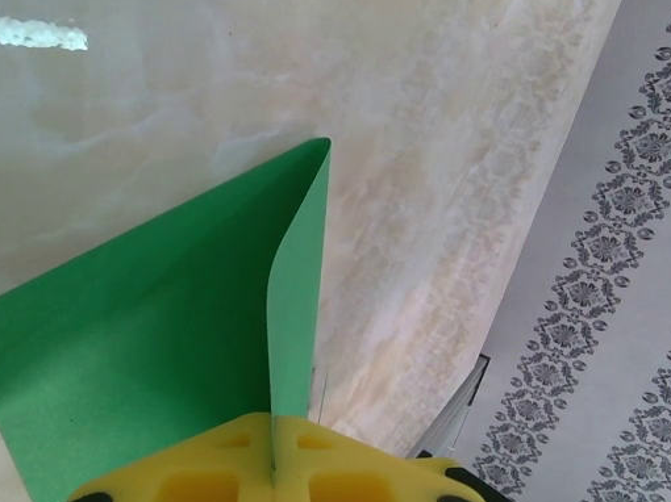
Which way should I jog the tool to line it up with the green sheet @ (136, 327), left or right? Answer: Left
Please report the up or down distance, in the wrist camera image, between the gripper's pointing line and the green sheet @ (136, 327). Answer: 1.1 cm up
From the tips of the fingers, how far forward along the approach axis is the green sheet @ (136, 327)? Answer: 1.9 cm
